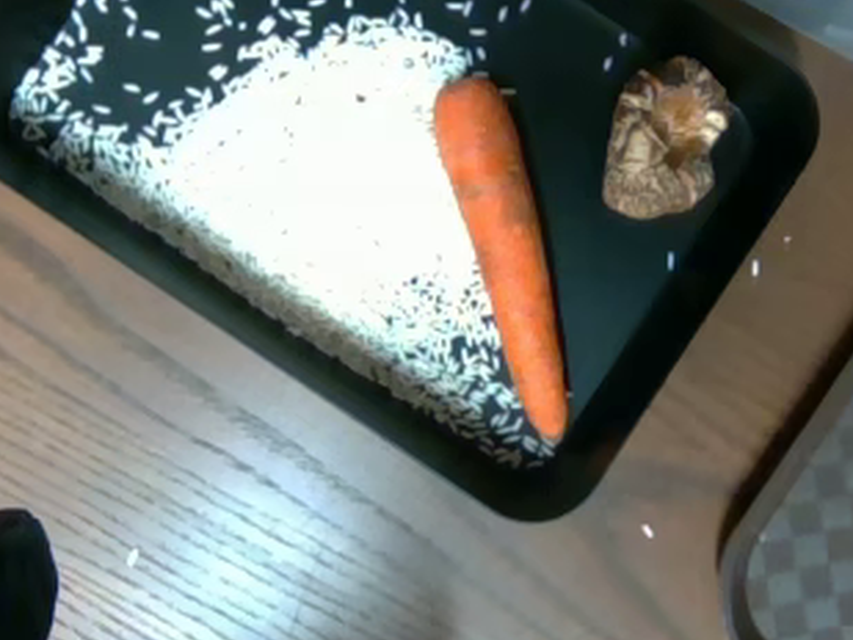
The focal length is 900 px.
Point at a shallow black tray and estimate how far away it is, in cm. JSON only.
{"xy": [636, 296], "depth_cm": 34.6}
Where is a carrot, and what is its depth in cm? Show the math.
Pixel: (470, 120)
Endpoints: (460, 80), (561, 435)
Apparent span = √((561 - 460)² + (435 - 80)²) = 369 px
True span ≈ 13.6 cm
Depth = focal length × true span / apparent span = 900 × 13.6 / 369 = 33.2 cm
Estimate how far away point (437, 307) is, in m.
0.344
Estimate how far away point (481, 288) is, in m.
0.344
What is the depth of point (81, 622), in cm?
34.1
